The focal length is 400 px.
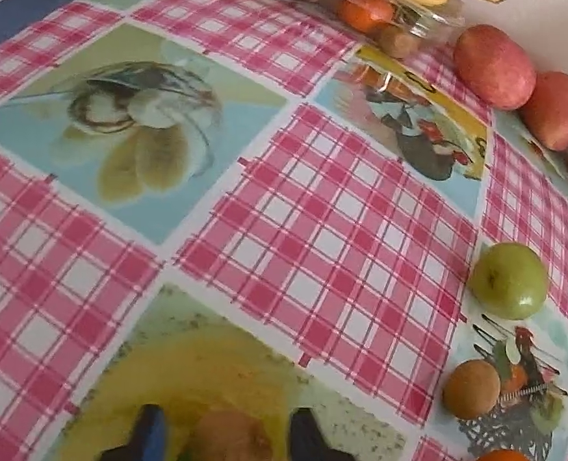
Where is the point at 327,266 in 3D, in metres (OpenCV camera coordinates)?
(0.019, 0.015, 0.168)

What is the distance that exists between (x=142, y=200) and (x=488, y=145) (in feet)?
0.821

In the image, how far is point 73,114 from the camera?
16.5cm

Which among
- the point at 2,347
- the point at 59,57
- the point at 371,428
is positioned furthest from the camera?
the point at 59,57

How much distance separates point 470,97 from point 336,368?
11.16 inches

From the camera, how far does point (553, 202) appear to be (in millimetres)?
279

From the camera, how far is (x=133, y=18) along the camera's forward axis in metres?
0.217

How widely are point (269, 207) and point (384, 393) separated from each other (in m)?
0.091

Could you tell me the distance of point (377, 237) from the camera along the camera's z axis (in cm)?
18.6

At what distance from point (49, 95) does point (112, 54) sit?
4.6cm

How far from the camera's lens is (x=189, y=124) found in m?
0.183

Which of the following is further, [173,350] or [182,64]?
[182,64]

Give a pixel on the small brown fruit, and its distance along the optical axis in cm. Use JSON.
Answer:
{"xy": [233, 449], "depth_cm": 10.1}

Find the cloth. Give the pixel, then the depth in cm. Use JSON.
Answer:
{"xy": [35, 258], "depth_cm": 12.7}

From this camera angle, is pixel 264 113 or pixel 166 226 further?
pixel 264 113

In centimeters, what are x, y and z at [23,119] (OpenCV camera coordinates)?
(-11.9, -6.0, 15.6)

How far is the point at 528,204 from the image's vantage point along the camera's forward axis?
25.6 cm

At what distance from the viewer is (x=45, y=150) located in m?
0.150

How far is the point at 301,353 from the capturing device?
0.144 meters
